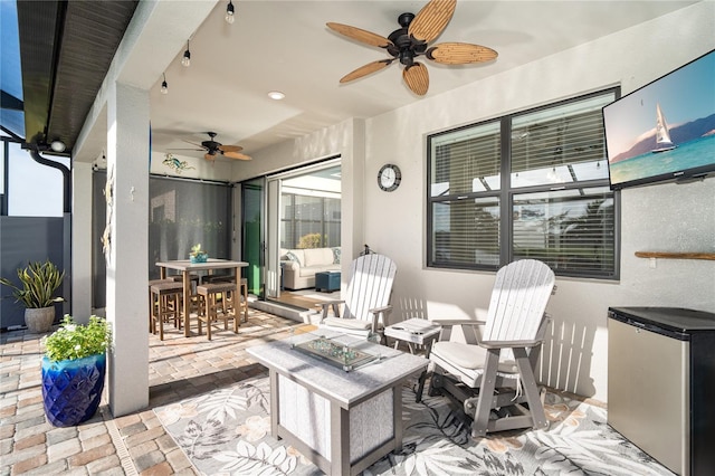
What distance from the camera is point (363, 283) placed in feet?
12.4

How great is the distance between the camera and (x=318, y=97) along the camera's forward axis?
3.80 metres

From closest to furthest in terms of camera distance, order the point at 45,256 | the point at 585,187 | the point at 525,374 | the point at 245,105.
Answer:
the point at 525,374 < the point at 585,187 < the point at 245,105 < the point at 45,256

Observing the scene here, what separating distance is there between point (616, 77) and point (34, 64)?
4443 millimetres

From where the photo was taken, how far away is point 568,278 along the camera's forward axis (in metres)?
2.93

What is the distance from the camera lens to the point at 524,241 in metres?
3.24

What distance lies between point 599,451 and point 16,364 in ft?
16.4

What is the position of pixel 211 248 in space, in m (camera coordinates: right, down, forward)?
(-2.88, 0.21, 6.85)

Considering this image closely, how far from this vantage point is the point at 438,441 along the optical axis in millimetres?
2174

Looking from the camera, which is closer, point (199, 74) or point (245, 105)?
point (199, 74)

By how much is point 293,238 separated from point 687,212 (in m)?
7.39

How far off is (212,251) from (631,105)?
664cm

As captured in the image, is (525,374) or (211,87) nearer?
(525,374)

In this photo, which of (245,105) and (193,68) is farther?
(245,105)

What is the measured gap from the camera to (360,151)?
448cm

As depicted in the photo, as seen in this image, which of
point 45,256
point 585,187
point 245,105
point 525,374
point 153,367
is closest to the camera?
point 525,374

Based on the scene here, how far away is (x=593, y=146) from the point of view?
2.86 metres

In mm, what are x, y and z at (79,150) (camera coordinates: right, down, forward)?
(-3521, -1112, 4402)

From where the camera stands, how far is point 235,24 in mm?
2506

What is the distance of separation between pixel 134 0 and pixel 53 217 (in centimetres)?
443

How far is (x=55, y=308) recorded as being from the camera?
5.03 m

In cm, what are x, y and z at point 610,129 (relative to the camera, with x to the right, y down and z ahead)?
(184, -79, 252)

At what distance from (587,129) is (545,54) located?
72 centimetres
